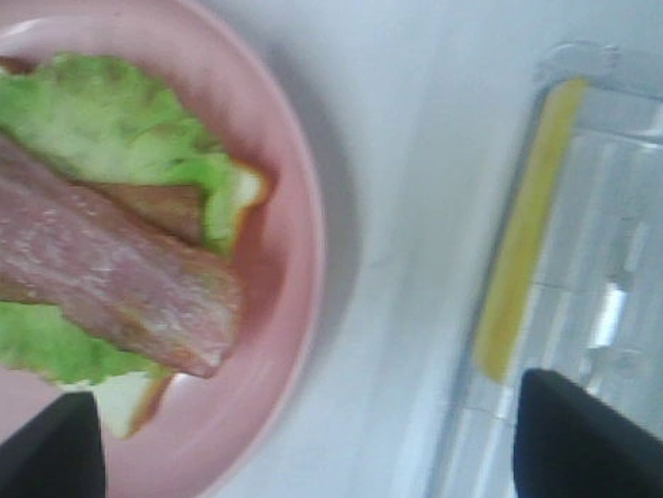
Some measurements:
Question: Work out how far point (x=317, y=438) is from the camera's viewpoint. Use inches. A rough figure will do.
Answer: 11

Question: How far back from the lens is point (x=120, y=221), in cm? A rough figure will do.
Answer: 24

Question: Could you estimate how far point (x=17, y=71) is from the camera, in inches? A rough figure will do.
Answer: 10

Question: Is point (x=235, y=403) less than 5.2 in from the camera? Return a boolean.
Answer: False

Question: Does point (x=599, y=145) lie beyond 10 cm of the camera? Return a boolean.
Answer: True

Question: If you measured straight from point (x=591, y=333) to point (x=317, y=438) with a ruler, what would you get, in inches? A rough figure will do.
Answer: 4

